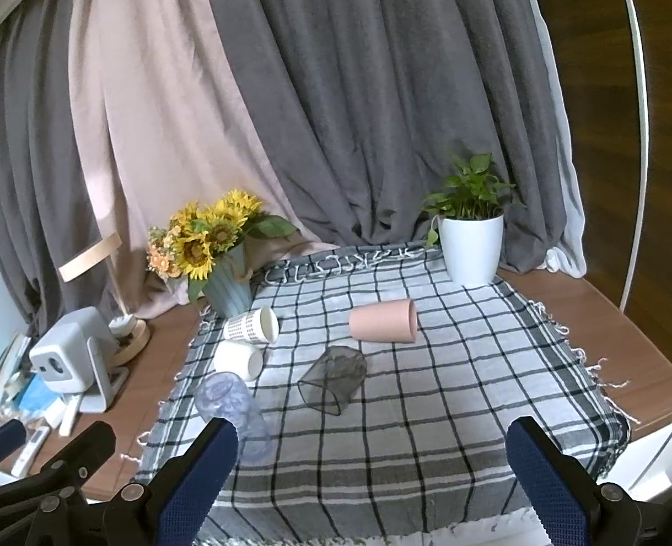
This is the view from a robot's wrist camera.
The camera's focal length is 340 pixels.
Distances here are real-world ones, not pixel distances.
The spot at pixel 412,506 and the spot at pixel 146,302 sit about 90.6 cm from each other.
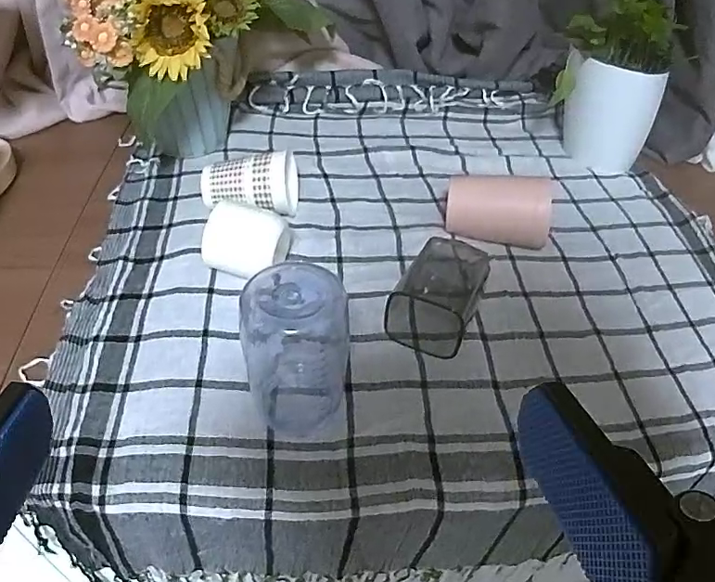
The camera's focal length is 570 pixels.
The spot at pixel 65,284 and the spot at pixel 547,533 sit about 49.8 cm from each other.
